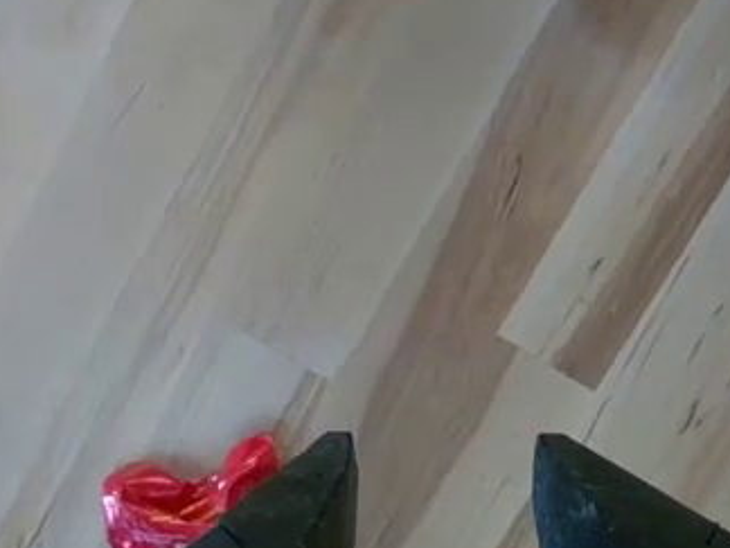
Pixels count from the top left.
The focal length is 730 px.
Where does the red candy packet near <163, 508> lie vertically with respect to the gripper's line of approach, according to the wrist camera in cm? down 9.6 cm
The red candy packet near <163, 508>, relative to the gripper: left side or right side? left
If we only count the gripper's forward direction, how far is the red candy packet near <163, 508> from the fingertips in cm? 13.9 cm
